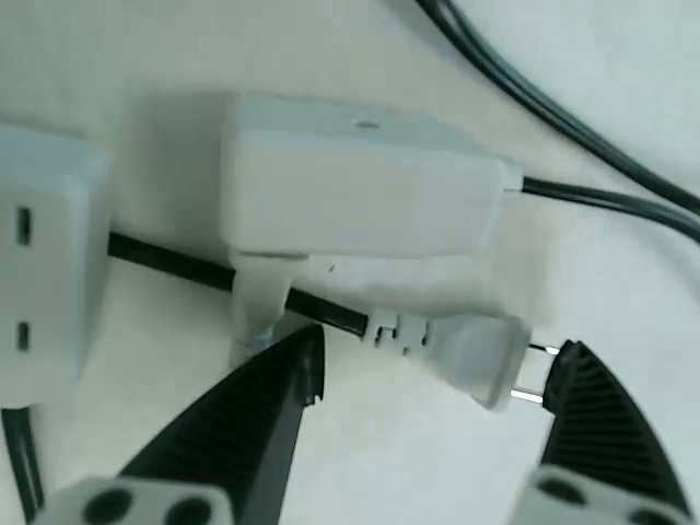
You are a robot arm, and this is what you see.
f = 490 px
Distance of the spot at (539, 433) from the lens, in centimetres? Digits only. 15.7
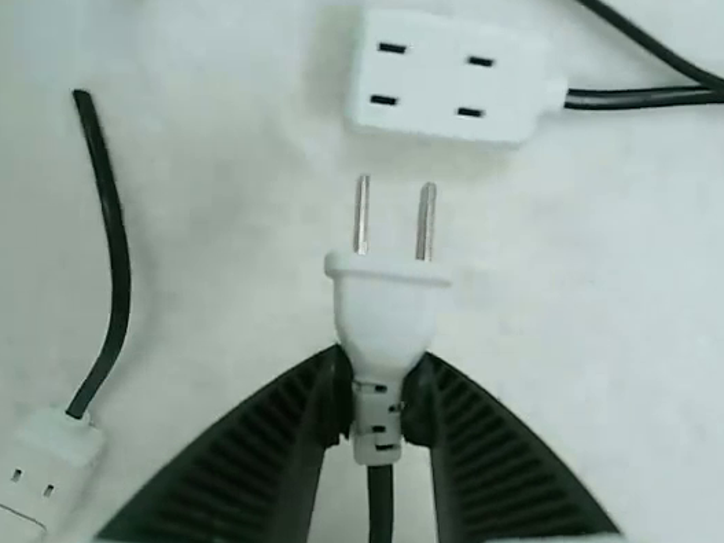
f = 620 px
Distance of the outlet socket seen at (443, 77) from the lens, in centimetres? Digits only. 15.0
